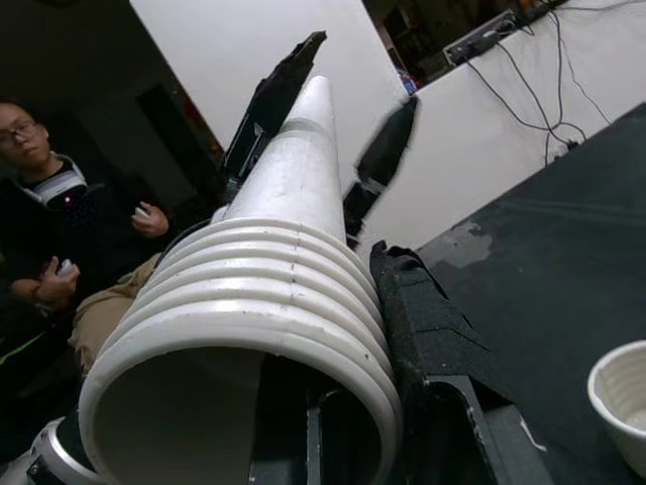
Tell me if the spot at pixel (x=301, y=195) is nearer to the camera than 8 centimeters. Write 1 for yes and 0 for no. 0
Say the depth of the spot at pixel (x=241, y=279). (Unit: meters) Roughly 0.061 meters.
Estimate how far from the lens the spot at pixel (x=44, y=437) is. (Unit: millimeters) The spot at pixel (x=44, y=437) sits about 303 millimeters away.
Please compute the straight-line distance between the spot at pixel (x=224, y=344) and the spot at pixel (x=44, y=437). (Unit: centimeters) About 34.2 centimeters.
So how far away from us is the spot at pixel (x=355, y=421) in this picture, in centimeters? That's 6.4 centimeters.
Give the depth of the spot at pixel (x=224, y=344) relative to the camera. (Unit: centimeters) Depth: 5.5 centimeters.
